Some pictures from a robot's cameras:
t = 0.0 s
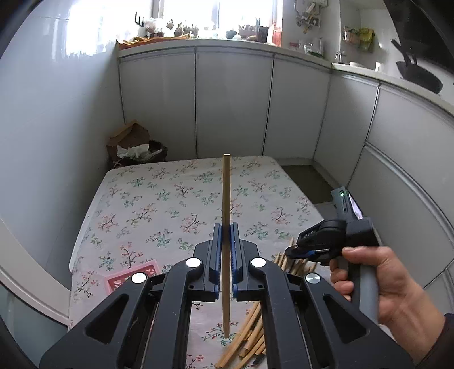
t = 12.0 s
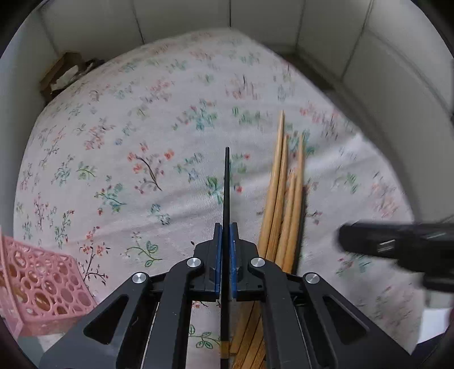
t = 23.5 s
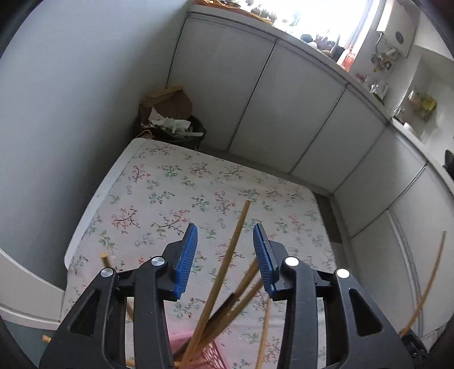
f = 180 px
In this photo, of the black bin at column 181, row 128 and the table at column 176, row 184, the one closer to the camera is the table.
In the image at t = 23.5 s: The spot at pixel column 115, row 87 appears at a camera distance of 344 mm.
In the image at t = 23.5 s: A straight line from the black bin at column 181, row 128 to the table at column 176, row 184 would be 249 mm long.
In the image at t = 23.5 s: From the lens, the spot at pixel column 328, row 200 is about 1126 mm away.
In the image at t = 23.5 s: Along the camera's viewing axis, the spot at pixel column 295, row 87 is 655 mm out.
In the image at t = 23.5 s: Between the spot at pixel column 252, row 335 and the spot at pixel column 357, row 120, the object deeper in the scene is the spot at pixel column 357, row 120.
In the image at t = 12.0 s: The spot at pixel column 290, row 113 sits 180 mm from the camera.
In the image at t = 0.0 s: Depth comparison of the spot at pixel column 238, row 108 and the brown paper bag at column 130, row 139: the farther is the spot at pixel column 238, row 108.
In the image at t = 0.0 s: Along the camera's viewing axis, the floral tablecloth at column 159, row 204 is 396 mm out.
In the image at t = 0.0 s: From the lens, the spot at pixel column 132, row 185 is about 442 mm away.
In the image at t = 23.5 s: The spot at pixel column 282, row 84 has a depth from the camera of 655 mm.
